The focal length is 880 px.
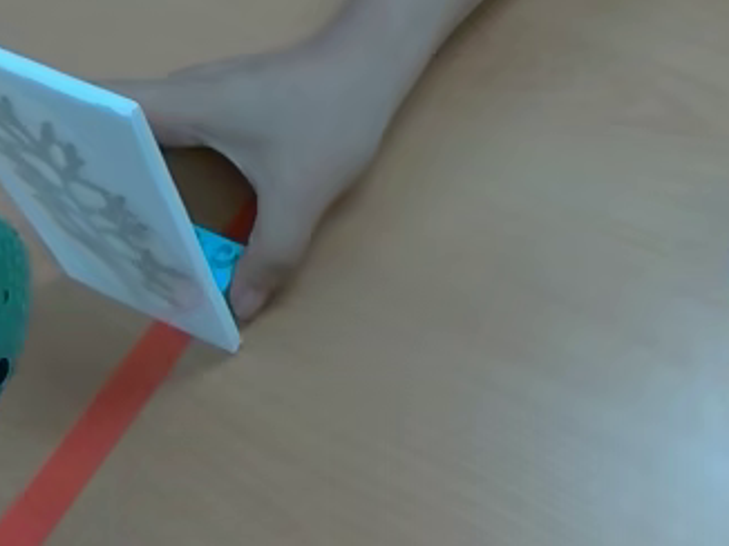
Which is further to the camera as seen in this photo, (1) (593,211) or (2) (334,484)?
(1) (593,211)

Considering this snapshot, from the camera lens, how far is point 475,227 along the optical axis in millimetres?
388

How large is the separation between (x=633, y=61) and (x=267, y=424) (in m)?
0.247

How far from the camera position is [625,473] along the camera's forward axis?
32.6cm

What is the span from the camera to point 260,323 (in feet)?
1.247

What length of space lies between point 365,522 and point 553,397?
0.284ft

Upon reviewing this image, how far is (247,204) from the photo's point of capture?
0.411 meters

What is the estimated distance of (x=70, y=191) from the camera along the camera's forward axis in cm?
31.7

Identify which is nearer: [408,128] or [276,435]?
[276,435]

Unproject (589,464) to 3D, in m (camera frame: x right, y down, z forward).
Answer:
(0.086, 0.073, 0.329)

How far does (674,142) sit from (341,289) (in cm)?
16.9

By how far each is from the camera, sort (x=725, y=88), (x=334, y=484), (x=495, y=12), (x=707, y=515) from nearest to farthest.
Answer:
(x=707, y=515) < (x=334, y=484) < (x=725, y=88) < (x=495, y=12)

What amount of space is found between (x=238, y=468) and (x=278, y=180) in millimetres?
113

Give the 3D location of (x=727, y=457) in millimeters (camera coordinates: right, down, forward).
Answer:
(138, 71, 322)

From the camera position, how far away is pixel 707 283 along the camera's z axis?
358 mm

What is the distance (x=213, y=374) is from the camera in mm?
371

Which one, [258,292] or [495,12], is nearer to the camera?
[258,292]

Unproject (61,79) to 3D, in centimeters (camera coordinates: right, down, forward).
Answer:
(-8.7, -5.6, 26.0)

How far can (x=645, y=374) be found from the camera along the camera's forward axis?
1.125ft

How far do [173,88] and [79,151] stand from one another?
0.079 metres

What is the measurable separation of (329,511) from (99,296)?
0.469 feet

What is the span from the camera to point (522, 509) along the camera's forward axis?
12.81 inches

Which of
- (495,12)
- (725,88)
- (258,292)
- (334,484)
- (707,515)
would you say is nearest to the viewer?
(707,515)
